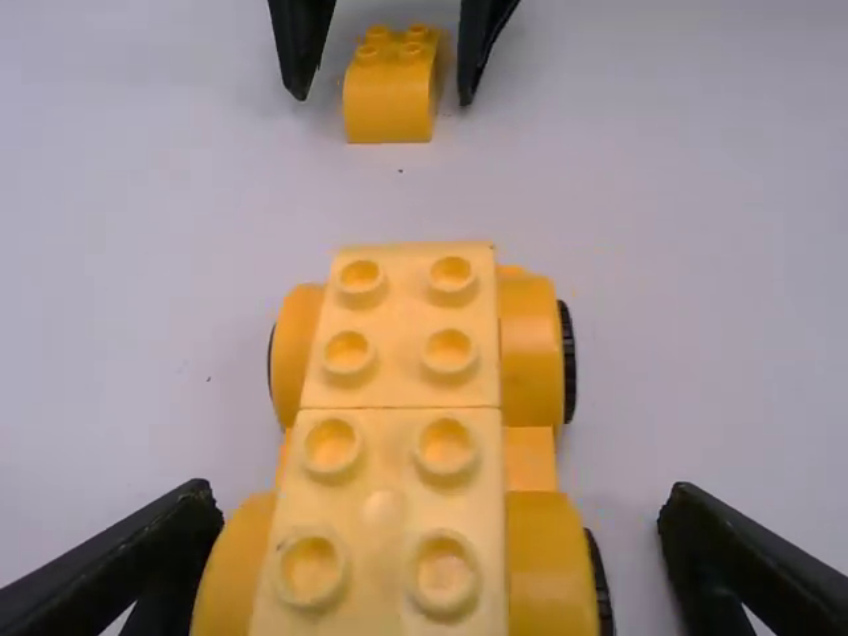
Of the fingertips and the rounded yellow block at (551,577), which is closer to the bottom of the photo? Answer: The rounded yellow block at (551,577)
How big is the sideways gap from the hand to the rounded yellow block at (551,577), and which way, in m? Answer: Right by 0.015 meters
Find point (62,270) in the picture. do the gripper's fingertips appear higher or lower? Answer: Lower
